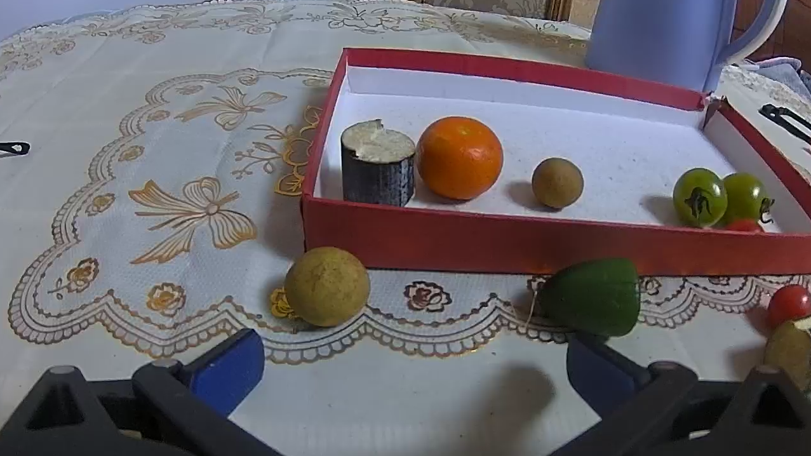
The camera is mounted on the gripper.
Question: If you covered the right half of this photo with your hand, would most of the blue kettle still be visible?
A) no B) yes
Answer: A)

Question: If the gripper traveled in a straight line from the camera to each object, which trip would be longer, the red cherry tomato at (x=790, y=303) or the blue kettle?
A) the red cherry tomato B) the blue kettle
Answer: B)

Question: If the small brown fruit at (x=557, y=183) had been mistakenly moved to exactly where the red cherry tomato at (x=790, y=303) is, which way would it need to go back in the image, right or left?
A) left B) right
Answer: A)

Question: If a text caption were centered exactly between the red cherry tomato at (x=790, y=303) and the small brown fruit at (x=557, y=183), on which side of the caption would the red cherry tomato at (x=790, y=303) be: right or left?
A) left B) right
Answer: B)

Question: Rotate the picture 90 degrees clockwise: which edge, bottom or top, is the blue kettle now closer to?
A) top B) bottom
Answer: B)

